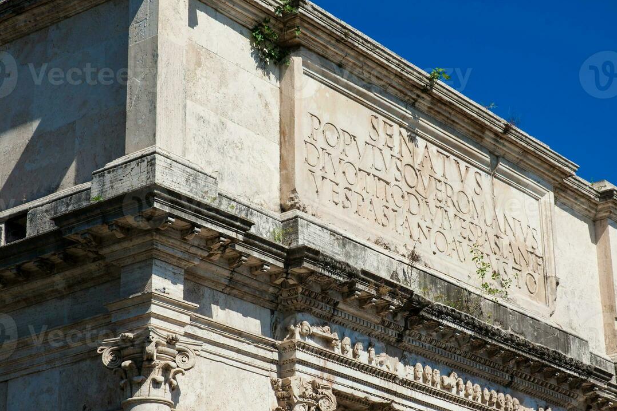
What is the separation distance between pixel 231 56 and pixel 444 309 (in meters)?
3.88

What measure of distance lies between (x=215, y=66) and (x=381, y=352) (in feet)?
12.3

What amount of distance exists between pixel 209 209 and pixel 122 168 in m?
1.03

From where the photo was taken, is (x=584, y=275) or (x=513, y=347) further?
(x=584, y=275)

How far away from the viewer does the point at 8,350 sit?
13.9 meters

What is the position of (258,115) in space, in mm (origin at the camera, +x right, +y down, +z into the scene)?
(-566, -1014, 14907)

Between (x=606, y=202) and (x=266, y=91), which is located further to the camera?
(x=606, y=202)

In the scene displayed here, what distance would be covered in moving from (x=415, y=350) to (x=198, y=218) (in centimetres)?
401

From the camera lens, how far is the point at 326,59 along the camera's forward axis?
625 inches

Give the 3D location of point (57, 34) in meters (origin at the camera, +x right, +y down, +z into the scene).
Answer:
(-2.84, -1.94, 15.09)

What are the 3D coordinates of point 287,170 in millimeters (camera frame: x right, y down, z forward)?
(-232, -391, 14945)

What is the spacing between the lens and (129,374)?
491 inches

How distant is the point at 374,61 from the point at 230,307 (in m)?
4.18

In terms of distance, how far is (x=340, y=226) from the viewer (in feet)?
50.4

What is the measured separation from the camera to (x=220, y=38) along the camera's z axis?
1476 centimetres

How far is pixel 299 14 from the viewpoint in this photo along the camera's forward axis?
15312 mm

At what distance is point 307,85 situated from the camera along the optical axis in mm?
15541

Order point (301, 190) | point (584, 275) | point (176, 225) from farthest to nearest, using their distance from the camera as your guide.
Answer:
point (584, 275) → point (301, 190) → point (176, 225)

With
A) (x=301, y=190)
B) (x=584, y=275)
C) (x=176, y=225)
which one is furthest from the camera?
(x=584, y=275)

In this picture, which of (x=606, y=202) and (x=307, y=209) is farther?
(x=606, y=202)

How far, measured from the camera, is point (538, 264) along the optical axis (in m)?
18.8

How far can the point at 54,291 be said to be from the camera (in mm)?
13660

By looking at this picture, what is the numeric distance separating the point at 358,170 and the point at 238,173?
2086mm
